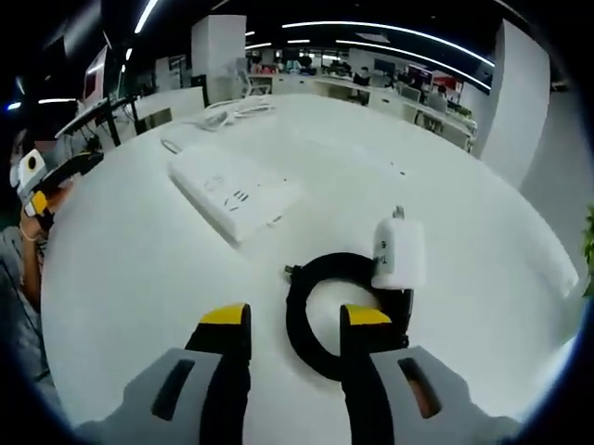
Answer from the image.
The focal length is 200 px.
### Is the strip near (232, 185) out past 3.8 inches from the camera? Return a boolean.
true

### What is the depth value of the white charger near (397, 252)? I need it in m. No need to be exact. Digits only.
0.12

